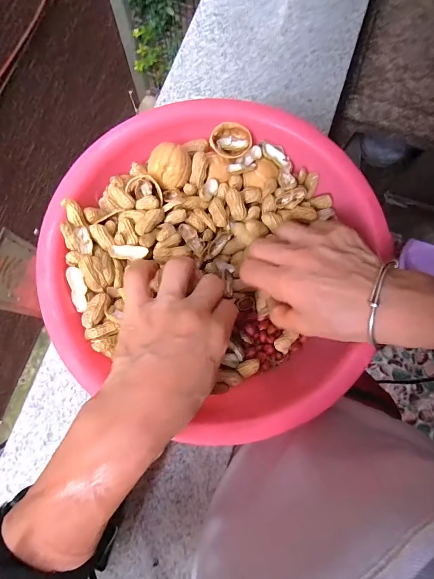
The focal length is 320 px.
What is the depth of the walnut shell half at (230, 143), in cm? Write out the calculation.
Opposite edges: (209, 140), (252, 140)
True size ≈ 3.8 cm
Apparent size = 252 − 209 = 43 px
Distance = focal length × true size / apparent size = 320 × 3.8 / 43 = 28.3 cm
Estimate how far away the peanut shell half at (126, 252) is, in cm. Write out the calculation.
Opposite edges: (109, 250), (147, 254)
True size ≈ 3.2 cm
Apparent size = √((147 − 109)² + (254 − 250)²) = 38 px
Distance = focal length × true size / apparent size = 320 × 3.2 / 38 = 26.9 cm
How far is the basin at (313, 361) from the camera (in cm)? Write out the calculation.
Opposite edges: (36, 252), (393, 252)
True size ≈ 30.9 cm
Apparent size = 393 − 36 = 357 px
Distance = focal length × true size / apparent size = 320 × 30.9 / 357 = 27.7 cm
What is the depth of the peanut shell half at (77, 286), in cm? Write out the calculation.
Opposite edges: (72, 266), (83, 312)
True size ≈ 3.7 cm
Apparent size = √((83 − 72)² + (312 − 266)²) = 47 px
Distance = focal length × true size / apparent size = 320 × 3.7 / 47 = 25.2 cm
